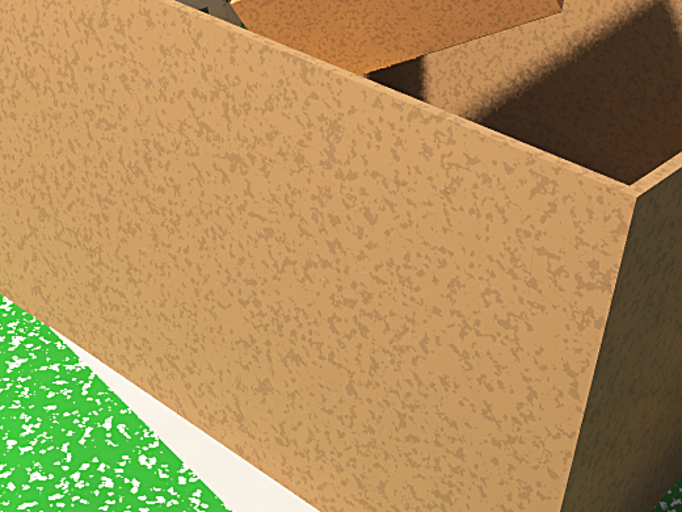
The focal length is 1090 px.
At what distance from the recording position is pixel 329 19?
500mm

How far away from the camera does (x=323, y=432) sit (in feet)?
1.257

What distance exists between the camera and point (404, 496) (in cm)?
36.6

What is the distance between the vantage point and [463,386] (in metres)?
0.329

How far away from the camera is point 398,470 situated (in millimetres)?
364

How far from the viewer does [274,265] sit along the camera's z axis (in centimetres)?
36.8

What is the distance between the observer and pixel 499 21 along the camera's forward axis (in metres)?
0.479

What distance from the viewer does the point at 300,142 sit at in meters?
0.337

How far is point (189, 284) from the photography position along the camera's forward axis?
40.4 centimetres
